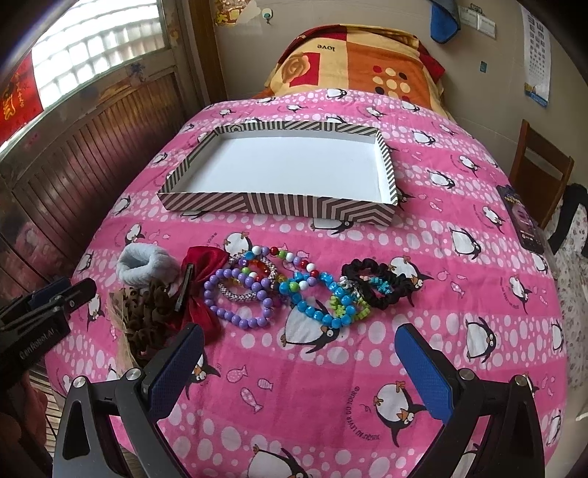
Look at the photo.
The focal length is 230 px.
From the camera's point of view, which is nearer: the red bow clip @ x=199, y=283 or the empty striped box @ x=280, y=204? -> red bow clip
Find the depth of the pale blue fluffy scrunchie @ x=144, y=264. Answer in cm. A rough figure will do. Just the number. -> 22
what's the real distance the empty striped box @ x=280, y=204 to the spot at pixel x=281, y=257
Answer in cm. A rough figure will do. Just the number. -> 7
Please give distance of the spot at pixel x=365, y=424 from the brown scrunchie @ x=153, y=312. Answer in cm. A rough figure will do. Just the number. -> 22
Checking: how far is the spot at pixel x=247, y=451 from my camera right now? Answer in cm. A rough figure will do. Just the number. -> 14
